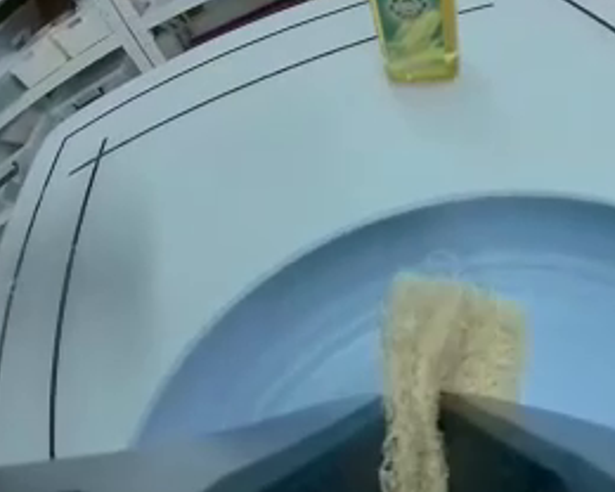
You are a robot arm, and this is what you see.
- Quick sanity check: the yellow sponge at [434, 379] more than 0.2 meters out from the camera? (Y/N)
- N
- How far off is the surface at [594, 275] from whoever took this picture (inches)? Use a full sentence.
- The distance between the lens and the surface at [594, 275] is 3.9 inches.
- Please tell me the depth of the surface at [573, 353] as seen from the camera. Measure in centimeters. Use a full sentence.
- Measured from the camera, the surface at [573, 353] is 9.8 centimeters away.
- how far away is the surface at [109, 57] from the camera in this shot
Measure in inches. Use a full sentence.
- Along the camera's viewing axis, the surface at [109, 57] is 59.4 inches out.
